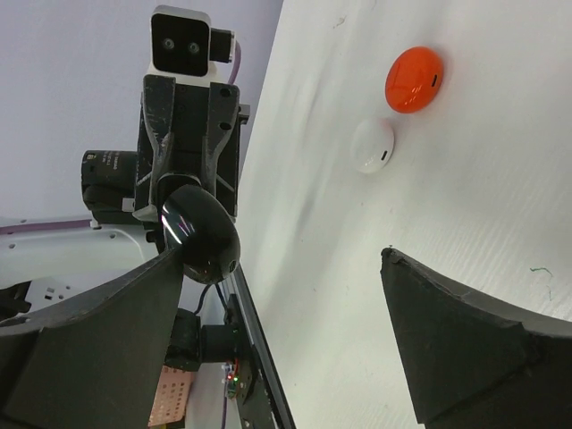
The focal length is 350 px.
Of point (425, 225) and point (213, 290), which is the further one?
point (213, 290)

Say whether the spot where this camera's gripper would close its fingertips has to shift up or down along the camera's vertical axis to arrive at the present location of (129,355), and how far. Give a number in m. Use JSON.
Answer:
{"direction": "down", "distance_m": 0.022}

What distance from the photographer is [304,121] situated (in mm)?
473

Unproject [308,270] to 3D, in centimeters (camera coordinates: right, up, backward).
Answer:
(2.7, -6.4, -41.0)

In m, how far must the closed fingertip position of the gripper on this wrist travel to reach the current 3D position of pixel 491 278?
0.132

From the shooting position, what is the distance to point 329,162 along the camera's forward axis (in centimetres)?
39.3

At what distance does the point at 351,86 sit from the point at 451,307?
32.3cm

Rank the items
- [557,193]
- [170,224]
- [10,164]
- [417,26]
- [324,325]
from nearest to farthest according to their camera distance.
[170,224], [557,193], [417,26], [324,325], [10,164]

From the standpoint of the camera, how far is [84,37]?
0.599 m

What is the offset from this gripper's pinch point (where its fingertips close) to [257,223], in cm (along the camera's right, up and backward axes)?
(-4.7, 0.3, -45.9)

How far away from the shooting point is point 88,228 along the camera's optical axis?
0.350 metres

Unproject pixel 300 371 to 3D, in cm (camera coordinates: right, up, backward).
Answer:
(1.7, -17.9, -40.0)

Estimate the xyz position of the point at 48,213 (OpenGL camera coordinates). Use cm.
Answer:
(-48.8, 0.5, -71.0)

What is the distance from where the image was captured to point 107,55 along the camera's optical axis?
62.0cm

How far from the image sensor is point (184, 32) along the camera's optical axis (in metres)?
0.246

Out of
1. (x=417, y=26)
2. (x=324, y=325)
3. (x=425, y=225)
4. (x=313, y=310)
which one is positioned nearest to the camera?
(x=425, y=225)

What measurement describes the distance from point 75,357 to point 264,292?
475 mm

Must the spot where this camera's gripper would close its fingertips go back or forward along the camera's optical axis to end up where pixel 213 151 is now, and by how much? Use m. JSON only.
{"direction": "forward", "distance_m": 0.047}

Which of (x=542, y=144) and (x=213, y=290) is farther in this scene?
(x=213, y=290)

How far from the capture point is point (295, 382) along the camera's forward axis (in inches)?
16.07

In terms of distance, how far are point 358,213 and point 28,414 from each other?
0.293 m

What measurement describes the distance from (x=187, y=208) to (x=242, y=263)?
0.535 m

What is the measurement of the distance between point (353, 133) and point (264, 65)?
1.387 ft

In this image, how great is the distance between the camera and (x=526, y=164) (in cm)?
18.8

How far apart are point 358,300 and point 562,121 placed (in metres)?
0.201

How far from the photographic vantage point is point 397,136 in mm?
291

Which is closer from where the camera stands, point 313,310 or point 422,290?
point 422,290
